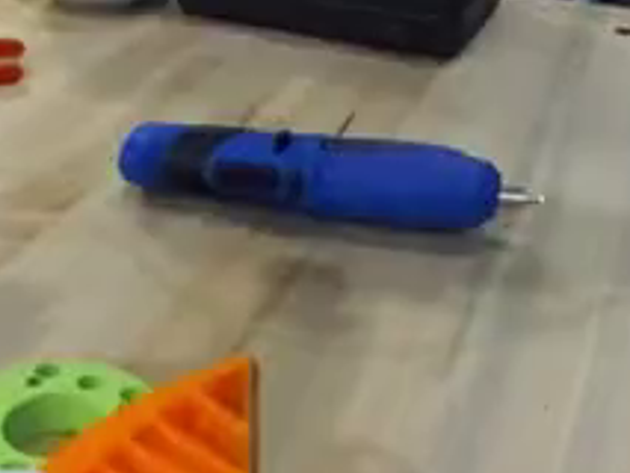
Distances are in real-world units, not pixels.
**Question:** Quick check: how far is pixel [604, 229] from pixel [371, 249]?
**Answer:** 13.6 cm or so.

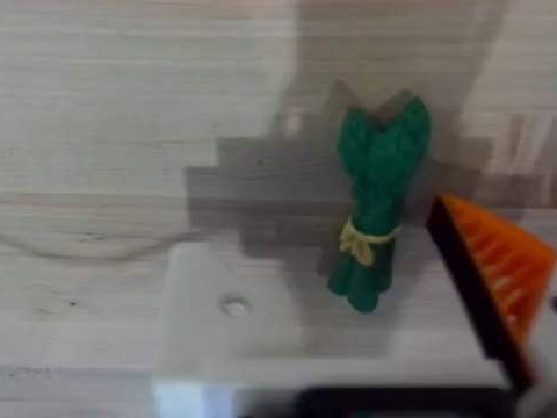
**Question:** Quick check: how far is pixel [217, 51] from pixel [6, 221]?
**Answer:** 10.8 cm or so.

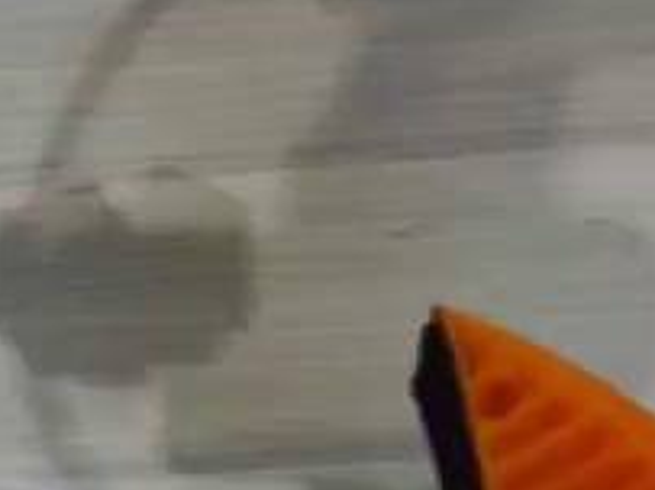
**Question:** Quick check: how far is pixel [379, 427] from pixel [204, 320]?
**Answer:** 6.0 cm or so.

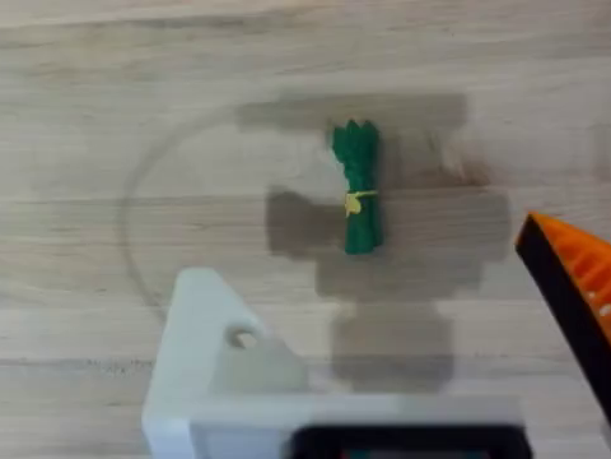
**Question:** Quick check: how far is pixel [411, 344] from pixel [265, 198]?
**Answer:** 16.7 cm or so.

